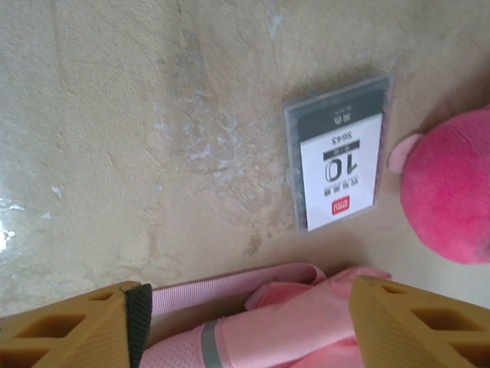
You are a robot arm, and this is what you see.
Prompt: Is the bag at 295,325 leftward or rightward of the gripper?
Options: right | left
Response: right

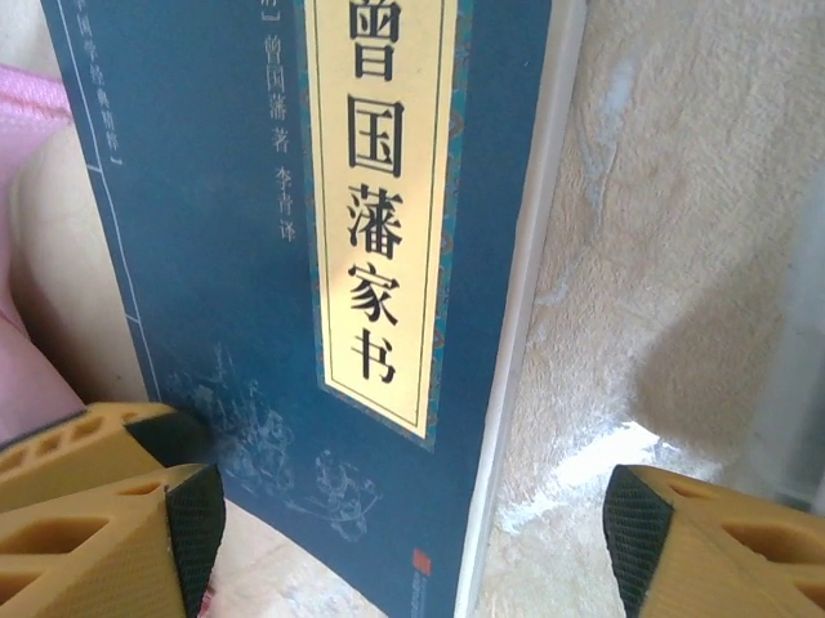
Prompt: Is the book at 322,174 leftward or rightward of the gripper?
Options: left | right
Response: left

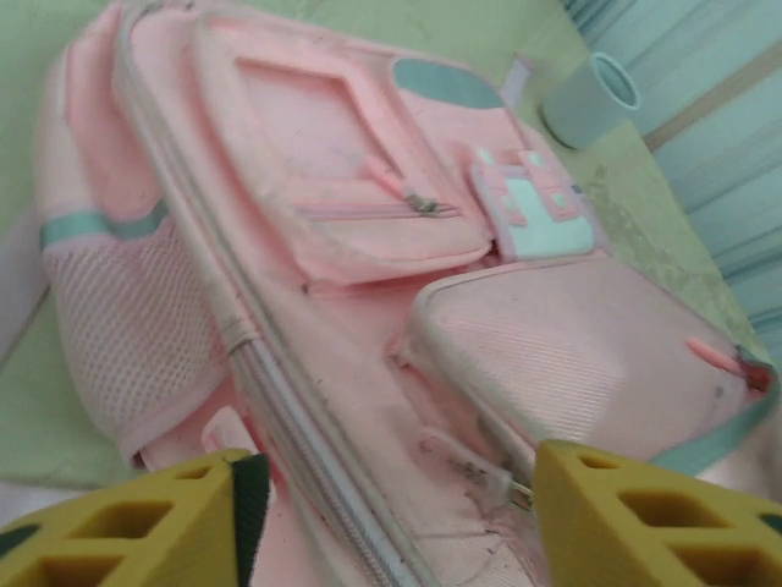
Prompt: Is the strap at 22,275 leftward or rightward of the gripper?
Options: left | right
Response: left

